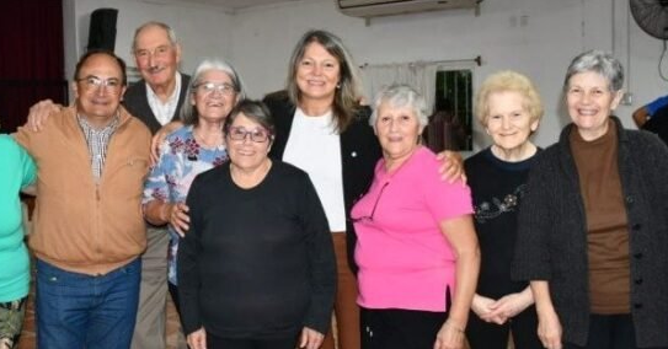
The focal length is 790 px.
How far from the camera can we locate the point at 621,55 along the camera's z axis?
8.64 m

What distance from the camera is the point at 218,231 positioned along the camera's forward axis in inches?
89.5

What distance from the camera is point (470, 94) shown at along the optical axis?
9502 mm

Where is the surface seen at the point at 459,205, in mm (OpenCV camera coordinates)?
(350, 88, 2248)

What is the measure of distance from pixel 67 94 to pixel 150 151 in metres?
7.42

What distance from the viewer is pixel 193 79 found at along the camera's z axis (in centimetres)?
263

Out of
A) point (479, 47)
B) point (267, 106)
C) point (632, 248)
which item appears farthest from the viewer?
point (479, 47)

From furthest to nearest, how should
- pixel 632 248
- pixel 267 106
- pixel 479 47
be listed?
1. pixel 479 47
2. pixel 267 106
3. pixel 632 248

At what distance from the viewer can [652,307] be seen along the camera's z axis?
2187mm

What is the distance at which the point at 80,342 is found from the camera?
270 cm

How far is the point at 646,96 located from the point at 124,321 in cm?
712

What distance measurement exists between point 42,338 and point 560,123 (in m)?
7.29

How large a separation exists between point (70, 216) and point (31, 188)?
0.24 m

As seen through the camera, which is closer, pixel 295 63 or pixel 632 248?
pixel 632 248

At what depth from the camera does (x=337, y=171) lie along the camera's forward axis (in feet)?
8.45

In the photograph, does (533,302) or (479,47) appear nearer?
(533,302)

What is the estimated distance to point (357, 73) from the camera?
2.64 m

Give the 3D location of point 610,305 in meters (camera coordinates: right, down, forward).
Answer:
(0.75, 0.36, 2.22)

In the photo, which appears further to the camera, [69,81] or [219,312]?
[69,81]

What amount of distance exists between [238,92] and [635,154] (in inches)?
48.4

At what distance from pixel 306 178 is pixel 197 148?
1.40 feet

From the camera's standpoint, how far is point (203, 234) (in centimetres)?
230

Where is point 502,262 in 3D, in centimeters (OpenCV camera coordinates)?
(49, 26, 237)
